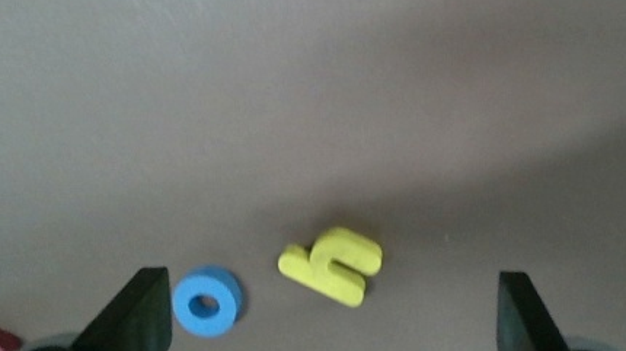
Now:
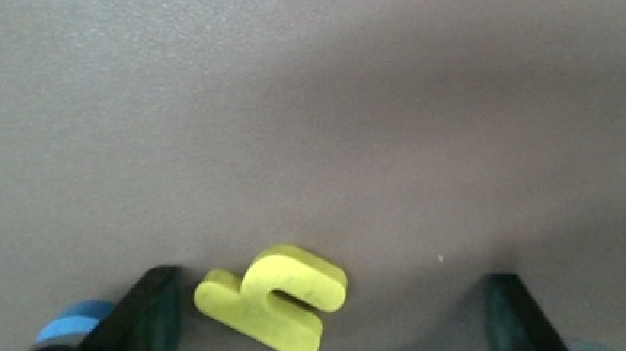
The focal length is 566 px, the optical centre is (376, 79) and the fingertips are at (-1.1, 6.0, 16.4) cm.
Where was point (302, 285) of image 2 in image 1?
[351, 256]
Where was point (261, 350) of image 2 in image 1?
[325, 300]
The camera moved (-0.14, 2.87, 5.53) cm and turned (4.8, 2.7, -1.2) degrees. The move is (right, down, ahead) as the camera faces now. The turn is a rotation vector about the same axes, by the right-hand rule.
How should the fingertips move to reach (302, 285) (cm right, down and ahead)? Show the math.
In image 1: (351, 256)
Lens distortion: small
Corrected for the turn = (351, 256) rotated by (-4.8, -2.7, 1.2) degrees = (319, 309)
Disparity in y = 309 - 285 = 24 px
Pixels from centre = 309 - 79 = 230 px
Depth = (focal length * move down - pixels from centre * move ahead) / disparity = (566 * 2.87 - 230 * 5.53) / 24 = (1624.42 - 1271.9) / 24 = 352.52 / 24 = 14.7 cm
Right of the camera = (x - centre x) * depth / focal length = (302 - 376) * 14.7 / 566 = -1.9 cm
Down from the camera = (y - centre y) * depth / focal length = (285 - 79) * 14.7 / 566 = 5.4 cm
Offset = (right, down, depth) - fingertips = (-1.9, 5.4, 14.7) - (-1.1, 6.0, 16.4) = (-0.8, -0.6, -1.7) cm
Between the fingers? yes
